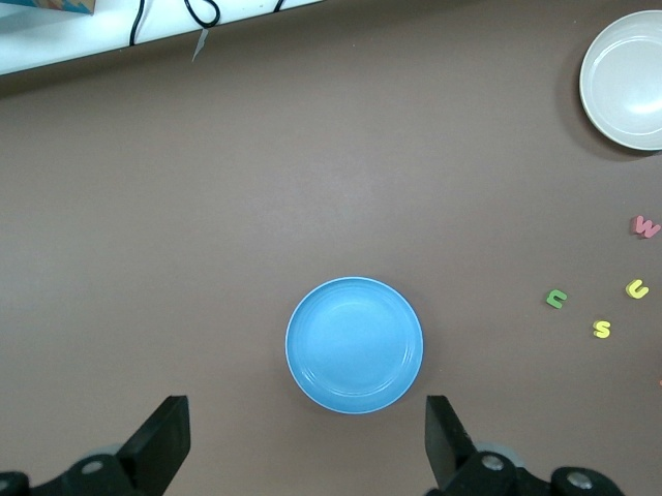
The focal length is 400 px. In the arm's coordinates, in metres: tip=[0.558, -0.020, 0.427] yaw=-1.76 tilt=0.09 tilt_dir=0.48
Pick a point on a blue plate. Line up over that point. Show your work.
Blue plate: at (354, 343)
Going straight down, the gripper lands at: (344, 289)
Offset right in the image ~ 0.013 m
Offset up in the image ~ -0.081 m
Image right, in the arm's axes = (cos(yaw), sin(yaw)) = (cos(-1.76), sin(-1.76)) = (-0.188, -0.982)
Image up, in the arm's axes = (-sin(yaw), cos(yaw)) = (0.982, -0.188)
Move = offset right * image right + offset up * image up = 0.013 * (-0.188, -0.982) + (-0.081) * (0.982, -0.188) = (-0.082, 0.002) m
Target = tip + move = (0.558, -0.020) + (-0.082, 0.002) = (0.476, -0.018) m
Distance to move = sqrt((-0.082)**2 + 0.002**2) = 0.082 m
Already lined up (within 0.02 m)? 0.082 >= 0.02, so no
